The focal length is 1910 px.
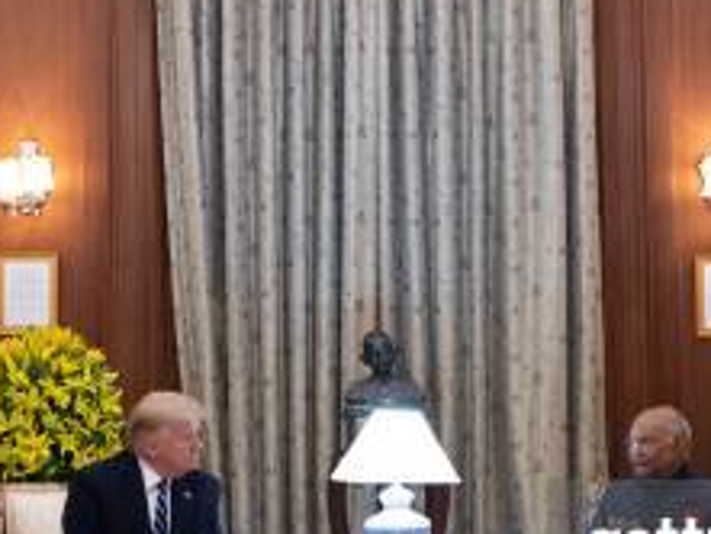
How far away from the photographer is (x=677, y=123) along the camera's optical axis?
8.76 m

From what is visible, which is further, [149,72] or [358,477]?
[149,72]

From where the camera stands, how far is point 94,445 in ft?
25.7

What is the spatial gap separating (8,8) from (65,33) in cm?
28

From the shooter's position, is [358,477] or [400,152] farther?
[400,152]

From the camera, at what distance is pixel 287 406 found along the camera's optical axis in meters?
8.62

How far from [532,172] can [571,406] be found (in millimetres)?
1081

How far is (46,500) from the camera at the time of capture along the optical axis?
7264 millimetres

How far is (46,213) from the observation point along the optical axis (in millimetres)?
8563

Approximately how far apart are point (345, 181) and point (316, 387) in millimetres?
944

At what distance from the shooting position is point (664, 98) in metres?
8.77

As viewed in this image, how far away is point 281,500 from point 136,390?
82 cm

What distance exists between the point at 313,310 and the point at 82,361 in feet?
4.07

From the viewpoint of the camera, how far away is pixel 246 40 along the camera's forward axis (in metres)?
8.77

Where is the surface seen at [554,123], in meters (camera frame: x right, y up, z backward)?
(0.91, 0.65, -8.72)

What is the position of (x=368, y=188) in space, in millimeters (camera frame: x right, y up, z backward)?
(58, 356, -8683)

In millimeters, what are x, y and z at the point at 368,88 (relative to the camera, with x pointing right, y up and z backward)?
(59, 811, -8751)

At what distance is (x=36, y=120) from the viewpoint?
28.3ft

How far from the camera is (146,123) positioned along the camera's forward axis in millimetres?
8696

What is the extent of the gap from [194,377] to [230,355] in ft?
0.64
